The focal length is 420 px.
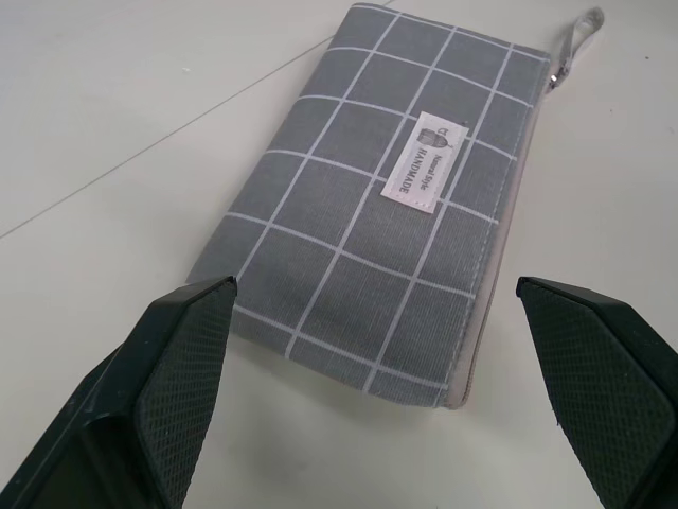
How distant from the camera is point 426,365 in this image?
0.477ft

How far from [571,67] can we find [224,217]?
21.7 centimetres

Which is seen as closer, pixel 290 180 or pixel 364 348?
pixel 364 348

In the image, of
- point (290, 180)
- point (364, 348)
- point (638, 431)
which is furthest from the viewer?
point (290, 180)

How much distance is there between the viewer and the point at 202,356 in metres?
0.079

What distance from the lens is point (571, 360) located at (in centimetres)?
8.0

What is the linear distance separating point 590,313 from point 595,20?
275 mm

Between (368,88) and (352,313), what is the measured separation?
0.120 m

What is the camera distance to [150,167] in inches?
9.53

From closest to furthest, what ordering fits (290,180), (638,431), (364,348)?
(638,431) < (364,348) < (290,180)

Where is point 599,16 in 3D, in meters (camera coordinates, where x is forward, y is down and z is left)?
(0.264, -0.153, -0.168)

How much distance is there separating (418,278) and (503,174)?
0.065 meters

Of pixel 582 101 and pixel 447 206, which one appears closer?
pixel 447 206

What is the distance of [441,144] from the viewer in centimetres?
19.0

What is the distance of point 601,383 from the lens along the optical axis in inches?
2.81

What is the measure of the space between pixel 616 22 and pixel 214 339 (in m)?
0.313

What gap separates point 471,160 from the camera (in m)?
0.187

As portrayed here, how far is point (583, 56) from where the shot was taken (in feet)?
0.809

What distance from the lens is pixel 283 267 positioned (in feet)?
0.546

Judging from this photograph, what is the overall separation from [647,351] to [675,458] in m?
0.015

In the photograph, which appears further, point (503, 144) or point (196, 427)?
point (503, 144)

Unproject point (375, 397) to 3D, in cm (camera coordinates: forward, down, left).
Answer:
(15.6, 5.3, -1.4)

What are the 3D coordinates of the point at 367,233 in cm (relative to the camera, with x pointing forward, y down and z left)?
(17.1, -0.9, -1.2)
